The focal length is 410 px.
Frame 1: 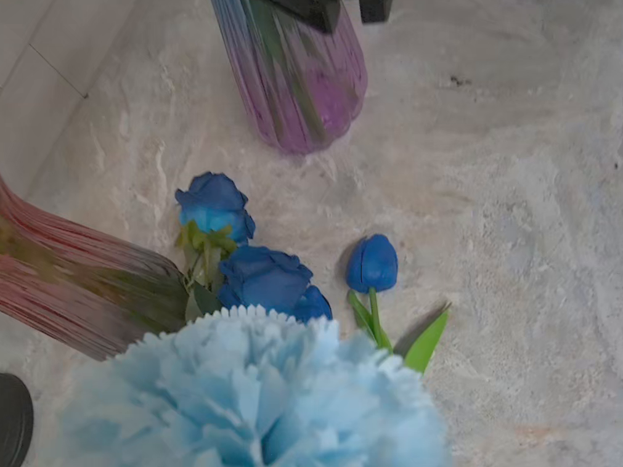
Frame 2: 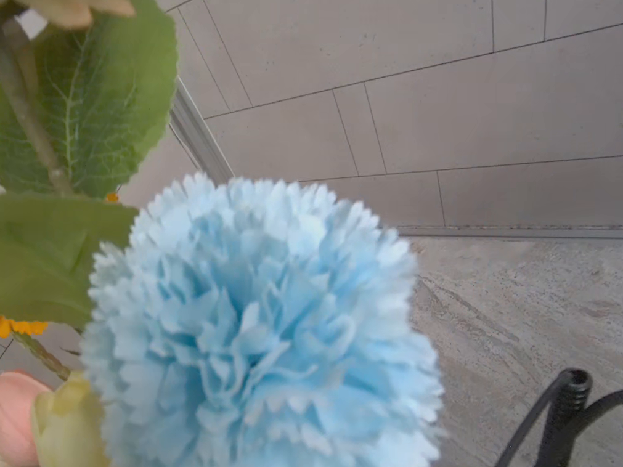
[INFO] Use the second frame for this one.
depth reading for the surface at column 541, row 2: 38.9 cm.
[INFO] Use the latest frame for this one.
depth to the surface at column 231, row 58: 51.7 cm.
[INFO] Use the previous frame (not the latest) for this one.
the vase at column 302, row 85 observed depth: 34.2 cm.
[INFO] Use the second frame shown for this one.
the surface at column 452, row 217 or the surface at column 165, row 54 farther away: The surface at column 452, row 217.
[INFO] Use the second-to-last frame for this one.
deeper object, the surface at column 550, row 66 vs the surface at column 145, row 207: The surface at column 145, row 207.
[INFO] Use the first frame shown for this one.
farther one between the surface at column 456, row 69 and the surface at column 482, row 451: The surface at column 456, row 69.
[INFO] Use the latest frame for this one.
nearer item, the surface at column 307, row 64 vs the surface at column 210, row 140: The surface at column 307, row 64.
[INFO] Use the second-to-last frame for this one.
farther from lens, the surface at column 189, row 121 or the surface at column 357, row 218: The surface at column 189, row 121.
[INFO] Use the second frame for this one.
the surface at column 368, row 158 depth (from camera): 55.5 cm.
